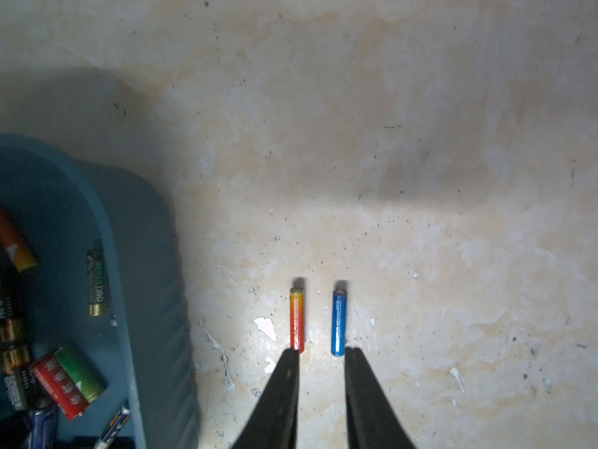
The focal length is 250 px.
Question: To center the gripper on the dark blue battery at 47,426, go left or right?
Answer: left

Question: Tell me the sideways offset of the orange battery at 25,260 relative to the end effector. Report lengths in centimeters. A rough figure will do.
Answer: 20 cm to the left

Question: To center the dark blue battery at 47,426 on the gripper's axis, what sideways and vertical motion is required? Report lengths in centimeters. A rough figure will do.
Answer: 20 cm to the left, then 12 cm down

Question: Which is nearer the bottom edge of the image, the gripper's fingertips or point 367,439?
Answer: point 367,439

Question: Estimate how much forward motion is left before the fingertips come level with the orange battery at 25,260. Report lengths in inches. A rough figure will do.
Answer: 3 in

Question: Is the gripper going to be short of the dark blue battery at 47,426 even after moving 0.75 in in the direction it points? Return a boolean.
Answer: true

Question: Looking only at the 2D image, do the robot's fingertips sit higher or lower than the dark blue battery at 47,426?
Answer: higher

